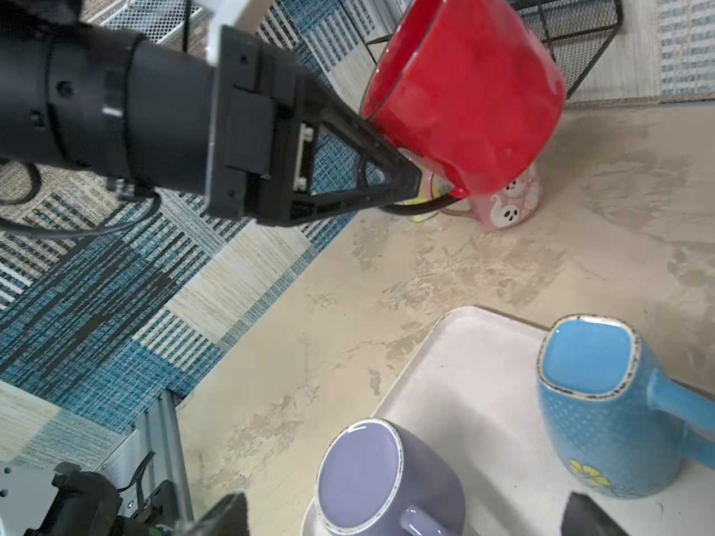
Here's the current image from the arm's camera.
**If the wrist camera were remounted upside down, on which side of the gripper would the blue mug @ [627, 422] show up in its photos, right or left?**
left

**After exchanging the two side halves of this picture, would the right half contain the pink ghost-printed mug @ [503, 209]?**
no

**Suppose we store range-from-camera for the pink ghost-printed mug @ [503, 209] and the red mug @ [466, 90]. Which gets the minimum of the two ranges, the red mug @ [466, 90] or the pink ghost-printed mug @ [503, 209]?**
the red mug

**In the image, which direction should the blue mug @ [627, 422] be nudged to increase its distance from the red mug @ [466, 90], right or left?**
right

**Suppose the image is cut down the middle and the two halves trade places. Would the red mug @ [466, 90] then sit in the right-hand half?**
no

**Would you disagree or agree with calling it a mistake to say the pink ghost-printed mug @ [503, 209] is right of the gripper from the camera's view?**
disagree

